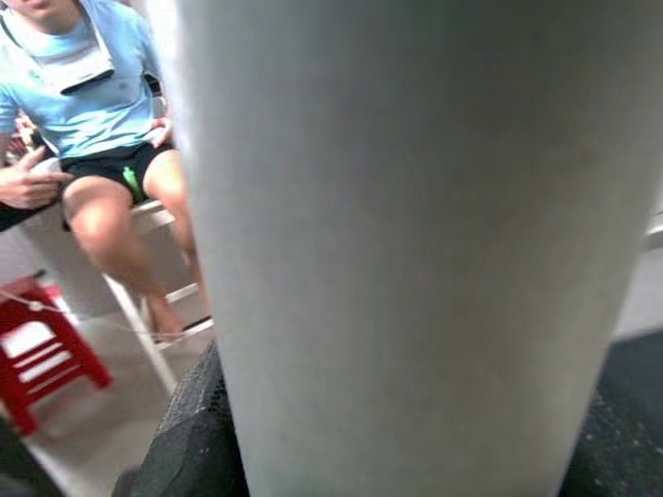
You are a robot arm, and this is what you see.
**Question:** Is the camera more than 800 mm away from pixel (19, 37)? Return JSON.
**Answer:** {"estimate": true}

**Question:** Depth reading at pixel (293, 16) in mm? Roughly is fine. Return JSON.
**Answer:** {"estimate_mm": 38}

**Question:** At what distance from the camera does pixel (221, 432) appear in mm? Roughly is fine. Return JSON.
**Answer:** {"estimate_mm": 62}

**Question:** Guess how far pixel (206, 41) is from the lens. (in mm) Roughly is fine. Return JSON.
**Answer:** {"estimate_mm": 42}

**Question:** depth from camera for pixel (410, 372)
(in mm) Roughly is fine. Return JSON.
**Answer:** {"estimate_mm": 50}

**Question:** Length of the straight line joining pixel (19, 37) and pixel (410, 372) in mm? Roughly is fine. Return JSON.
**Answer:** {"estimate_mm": 1355}

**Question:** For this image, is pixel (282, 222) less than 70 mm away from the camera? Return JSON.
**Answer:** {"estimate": true}

